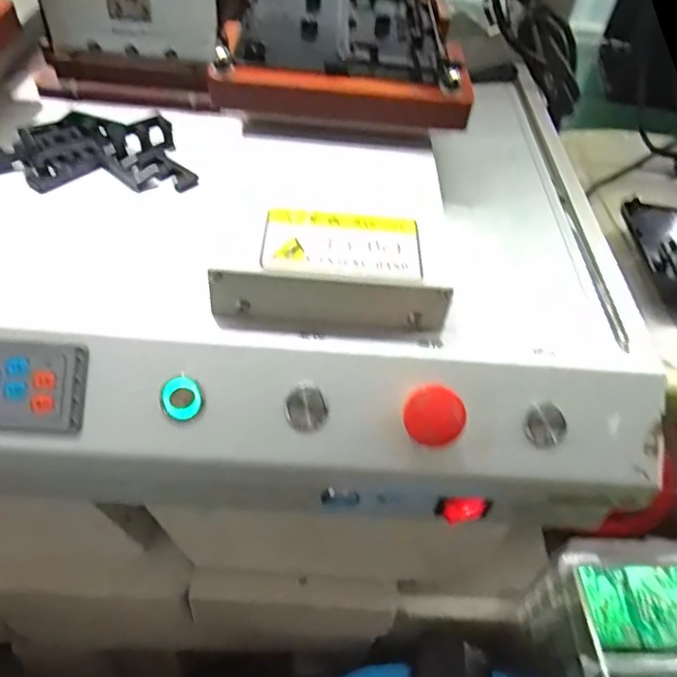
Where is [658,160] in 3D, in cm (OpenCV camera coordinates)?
(38.7, -21.5, 72.1)

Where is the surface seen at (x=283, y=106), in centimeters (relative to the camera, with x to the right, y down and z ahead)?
(-3.3, -14.0, 36.1)

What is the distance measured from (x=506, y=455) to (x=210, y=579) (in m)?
0.368

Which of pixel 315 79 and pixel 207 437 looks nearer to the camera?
pixel 207 437

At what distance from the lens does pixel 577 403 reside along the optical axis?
0.993 feet

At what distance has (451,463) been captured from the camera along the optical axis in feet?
0.969

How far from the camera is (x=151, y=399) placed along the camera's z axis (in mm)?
292

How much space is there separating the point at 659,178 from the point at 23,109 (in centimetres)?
66.7

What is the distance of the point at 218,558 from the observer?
0.546 metres

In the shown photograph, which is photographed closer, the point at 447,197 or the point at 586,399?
the point at 586,399

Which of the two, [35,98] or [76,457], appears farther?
[35,98]

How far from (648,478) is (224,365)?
0.722 feet

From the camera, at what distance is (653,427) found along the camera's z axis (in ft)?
0.991

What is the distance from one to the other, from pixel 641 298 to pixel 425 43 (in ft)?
1.045

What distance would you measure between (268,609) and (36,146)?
1.434ft

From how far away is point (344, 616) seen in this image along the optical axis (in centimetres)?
56.8

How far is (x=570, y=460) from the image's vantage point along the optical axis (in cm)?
30.3

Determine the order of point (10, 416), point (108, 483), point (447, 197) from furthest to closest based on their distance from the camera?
point (447, 197)
point (108, 483)
point (10, 416)

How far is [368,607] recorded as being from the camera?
557 millimetres

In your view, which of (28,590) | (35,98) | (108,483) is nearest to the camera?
(108,483)

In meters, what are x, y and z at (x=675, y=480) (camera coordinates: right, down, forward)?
(0.653, 0.276, 1.161)

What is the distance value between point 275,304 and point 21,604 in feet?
1.485

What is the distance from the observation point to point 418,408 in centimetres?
27.7
